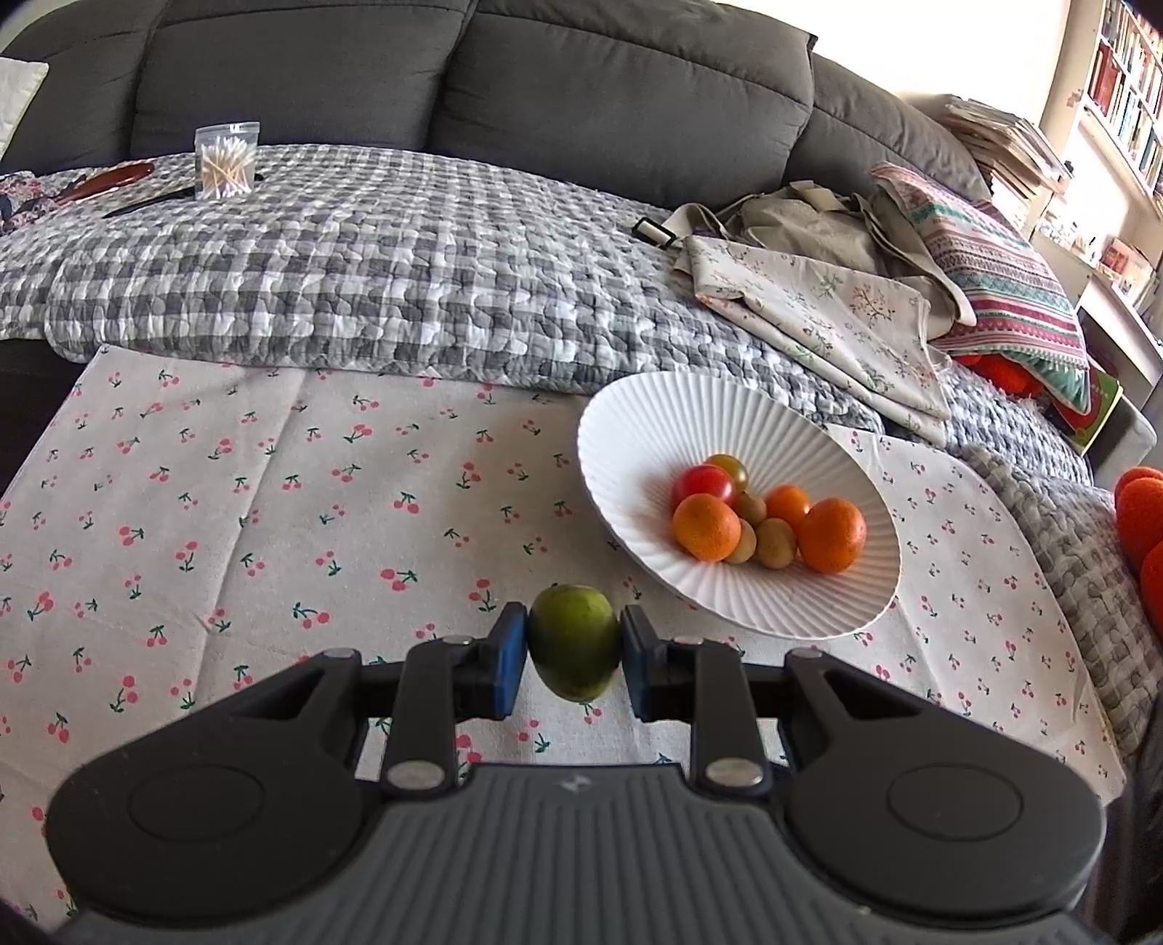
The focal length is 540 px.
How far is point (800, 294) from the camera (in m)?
0.55
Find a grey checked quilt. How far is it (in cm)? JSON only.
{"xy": [364, 262], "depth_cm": 35.1}
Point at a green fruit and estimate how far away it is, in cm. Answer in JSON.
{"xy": [575, 640], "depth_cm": 13.2}
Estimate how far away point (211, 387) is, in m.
0.30
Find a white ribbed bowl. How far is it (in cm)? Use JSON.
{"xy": [655, 429], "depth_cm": 34.7}
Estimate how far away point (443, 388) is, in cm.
35.6
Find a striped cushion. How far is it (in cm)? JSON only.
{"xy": [1004, 277], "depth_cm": 53.2}
